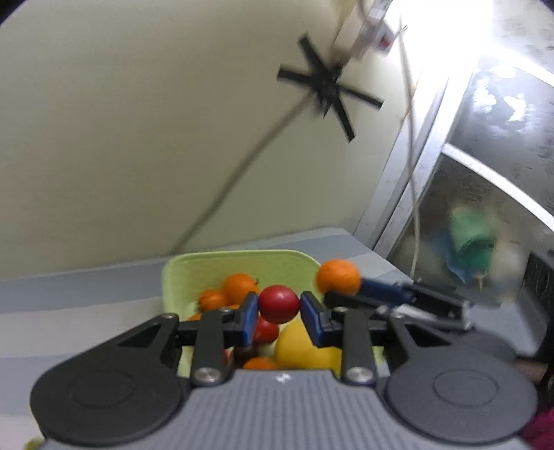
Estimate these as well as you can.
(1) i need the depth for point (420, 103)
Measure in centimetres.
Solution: Approximately 43.9 centimetres
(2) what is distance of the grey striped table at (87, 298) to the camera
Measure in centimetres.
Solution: Approximately 21.7 centimetres
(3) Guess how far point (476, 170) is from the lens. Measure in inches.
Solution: Approximately 16.3 inches
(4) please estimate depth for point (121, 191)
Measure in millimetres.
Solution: Approximately 243 millimetres
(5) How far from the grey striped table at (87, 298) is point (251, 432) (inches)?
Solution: Approximately 10.9 inches
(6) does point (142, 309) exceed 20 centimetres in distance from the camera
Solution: Yes
